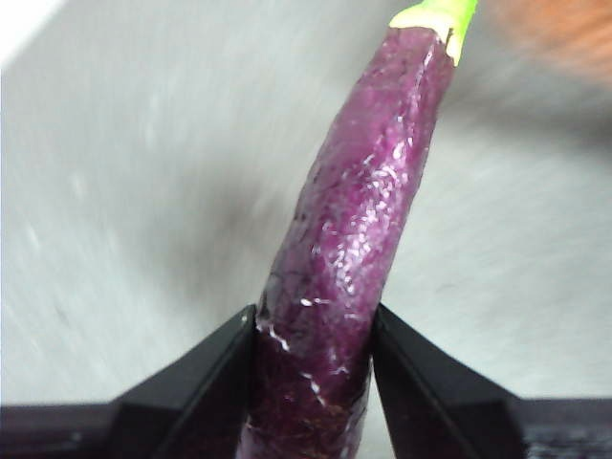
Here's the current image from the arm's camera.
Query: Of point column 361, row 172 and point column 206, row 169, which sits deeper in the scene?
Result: point column 206, row 169
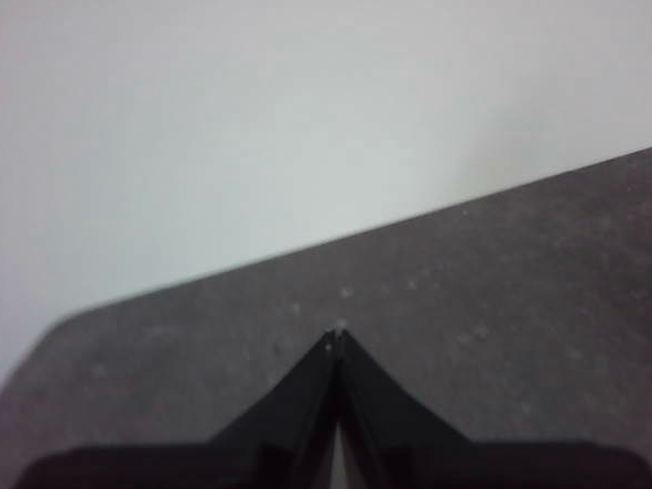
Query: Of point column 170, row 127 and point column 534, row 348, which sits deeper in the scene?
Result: point column 170, row 127
